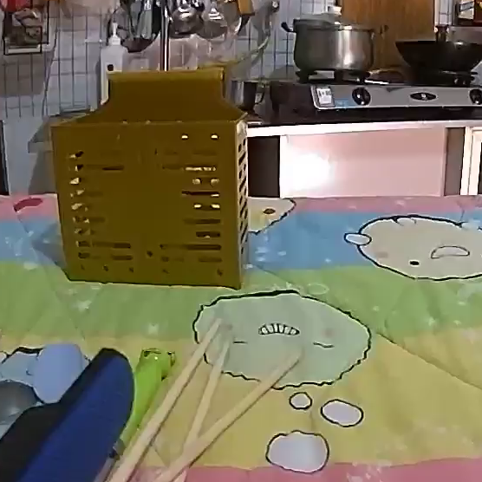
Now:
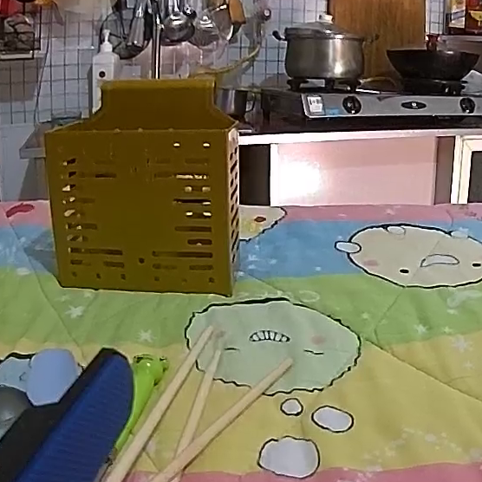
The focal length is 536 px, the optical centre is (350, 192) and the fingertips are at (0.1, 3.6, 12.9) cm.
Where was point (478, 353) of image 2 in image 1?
out of view
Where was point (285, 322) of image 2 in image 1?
[294, 315]
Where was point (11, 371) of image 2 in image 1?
[18, 366]
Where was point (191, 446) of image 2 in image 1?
[198, 440]
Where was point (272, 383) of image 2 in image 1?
[281, 377]
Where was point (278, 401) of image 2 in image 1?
[286, 395]
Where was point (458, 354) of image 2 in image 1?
[469, 346]
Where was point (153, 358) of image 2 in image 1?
[160, 351]
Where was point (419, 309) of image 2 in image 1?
[429, 301]
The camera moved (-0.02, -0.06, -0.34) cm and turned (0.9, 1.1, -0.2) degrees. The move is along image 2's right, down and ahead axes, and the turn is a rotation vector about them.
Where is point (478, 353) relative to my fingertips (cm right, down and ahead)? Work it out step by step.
Same point in image 1: out of view, so can't triangulate
Depth ≈ 31.9 cm
Right of the camera ≈ 8.0 cm
Down from the camera ≈ 10.1 cm
Offset = (right, down, depth) − fingertips = (8.0, 10.1, 31.9) − (0.1, 3.6, 12.9) = (7.9, 6.5, 19.0) cm
Between the fingers? no
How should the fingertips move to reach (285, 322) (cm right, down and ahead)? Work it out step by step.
Same point in image 1: (294, 315)
Lens distortion: small
Corrected for the turn = (294, 315) rotated by (-0.9, -1.1, 0.2) degrees = (283, 324)
Disparity in x = 283 − 285 = -2 px, too small to triangulate
Depth ≈ 35.9 cm
Right of the camera ≈ -4.5 cm
Down from the camera ≈ 9.0 cm
Offset = (right, down, depth) − fingertips = (-4.5, 9.0, 35.9) − (0.1, 3.6, 12.9) = (-4.6, 5.4, 23.0) cm
Between the fingers? no
